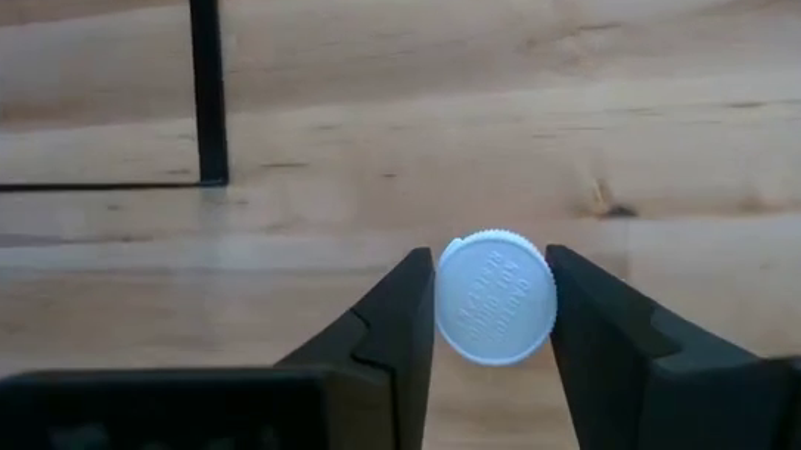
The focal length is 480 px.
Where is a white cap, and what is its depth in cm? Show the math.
Location: (494, 286)
Opposite edges: (495, 230), (495, 365)
Apparent size = 365 − 230 = 135 px
Physical size ≈ 2.7 cm
Distance = focal length × physical size ÷ apparent size = 480 × 2.7 ÷ 135 = 9.6 cm
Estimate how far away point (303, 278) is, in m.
0.178
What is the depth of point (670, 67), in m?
0.161
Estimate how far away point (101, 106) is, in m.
0.191
